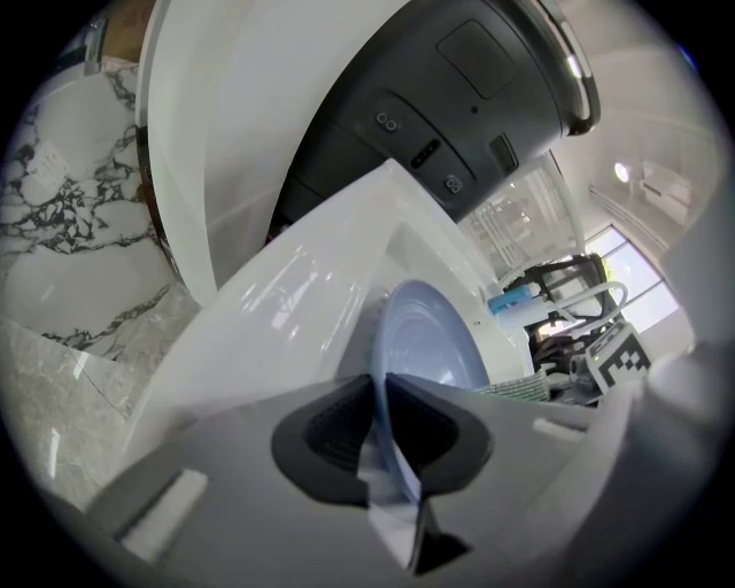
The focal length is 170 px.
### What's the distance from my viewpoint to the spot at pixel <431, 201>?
From where the picture was taken, the spot at pixel <431, 201> is about 0.287 meters away.

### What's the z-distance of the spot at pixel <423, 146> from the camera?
The distance from the camera to the spot at pixel <423, 146> is 0.322 meters.

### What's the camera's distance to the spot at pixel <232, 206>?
The z-distance from the camera to the spot at pixel <232, 206> is 0.260 meters.

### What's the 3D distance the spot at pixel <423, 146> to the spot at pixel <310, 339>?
The straight-line distance between the spot at pixel <423, 146> and the spot at pixel <310, 339> is 0.460 meters.

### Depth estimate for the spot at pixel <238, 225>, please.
In camera coordinates, the spot at pixel <238, 225> has a depth of 0.321 meters.

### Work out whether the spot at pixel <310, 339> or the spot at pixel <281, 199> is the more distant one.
Out of the spot at pixel <310, 339> and the spot at pixel <281, 199>, the one further from the camera is the spot at pixel <281, 199>.

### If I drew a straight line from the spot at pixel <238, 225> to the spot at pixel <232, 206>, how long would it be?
The 3D distance between the spot at pixel <238, 225> and the spot at pixel <232, 206> comes to 0.072 meters.

